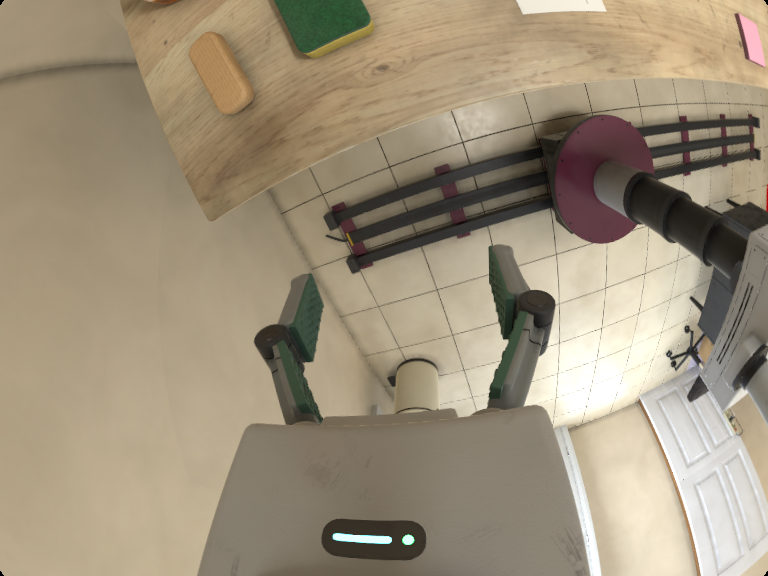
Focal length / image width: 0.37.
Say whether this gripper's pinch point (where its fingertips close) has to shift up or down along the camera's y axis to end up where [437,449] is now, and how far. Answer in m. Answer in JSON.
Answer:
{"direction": "down", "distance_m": 0.035}

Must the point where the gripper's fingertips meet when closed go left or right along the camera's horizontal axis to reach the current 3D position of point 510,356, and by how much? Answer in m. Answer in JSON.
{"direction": "right", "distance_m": 0.031}

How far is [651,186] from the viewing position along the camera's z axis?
1.612ft

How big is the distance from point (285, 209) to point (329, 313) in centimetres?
53.6

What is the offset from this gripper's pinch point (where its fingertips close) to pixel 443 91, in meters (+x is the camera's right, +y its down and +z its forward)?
(0.043, -0.170, 0.051)

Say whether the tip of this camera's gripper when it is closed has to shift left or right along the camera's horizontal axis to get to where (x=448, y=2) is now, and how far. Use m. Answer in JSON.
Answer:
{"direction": "right", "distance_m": 0.047}

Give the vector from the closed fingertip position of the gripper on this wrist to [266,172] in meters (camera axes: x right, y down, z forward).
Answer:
(-0.130, -0.116, 0.104)

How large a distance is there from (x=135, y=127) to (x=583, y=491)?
308.6cm

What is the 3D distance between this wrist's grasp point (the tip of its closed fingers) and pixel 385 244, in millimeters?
1088

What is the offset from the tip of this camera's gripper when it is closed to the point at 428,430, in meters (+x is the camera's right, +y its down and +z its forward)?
(0.000, 0.033, -0.102)

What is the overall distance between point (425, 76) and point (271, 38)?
153 mm

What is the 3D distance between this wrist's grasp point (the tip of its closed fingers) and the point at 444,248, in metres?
1.098

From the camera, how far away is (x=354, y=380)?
1.413m

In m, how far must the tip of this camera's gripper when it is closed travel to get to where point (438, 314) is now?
1.282

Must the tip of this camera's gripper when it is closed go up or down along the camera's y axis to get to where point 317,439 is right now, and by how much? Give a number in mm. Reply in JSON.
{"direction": "down", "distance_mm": 37}

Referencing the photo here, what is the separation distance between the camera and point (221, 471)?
1.781 ft

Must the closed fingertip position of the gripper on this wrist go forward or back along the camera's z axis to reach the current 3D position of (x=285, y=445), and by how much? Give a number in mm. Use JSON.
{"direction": "back", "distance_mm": 100}

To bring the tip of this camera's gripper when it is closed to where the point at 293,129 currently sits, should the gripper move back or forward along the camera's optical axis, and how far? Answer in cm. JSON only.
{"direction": "forward", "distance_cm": 7.9}

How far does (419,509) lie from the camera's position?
4.1cm

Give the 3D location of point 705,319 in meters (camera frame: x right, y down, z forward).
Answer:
(2.054, 0.201, 0.990)
